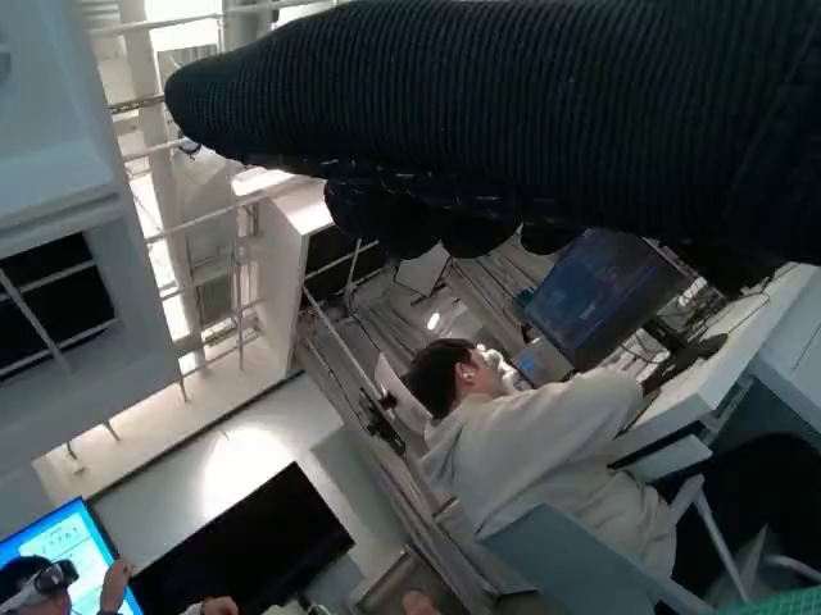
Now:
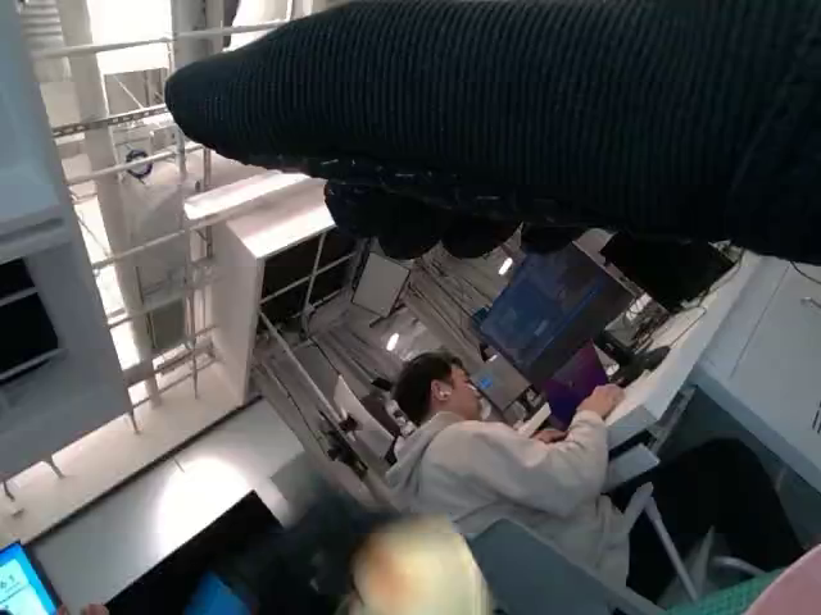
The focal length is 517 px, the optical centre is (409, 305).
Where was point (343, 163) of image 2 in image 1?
on the gripper
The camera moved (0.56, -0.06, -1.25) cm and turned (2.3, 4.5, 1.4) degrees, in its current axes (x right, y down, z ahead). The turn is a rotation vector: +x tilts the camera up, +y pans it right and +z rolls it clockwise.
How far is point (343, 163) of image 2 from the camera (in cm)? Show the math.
Match in image 1: it moves with the camera, so can't triangulate
Depth by eye ~ 8.0 cm
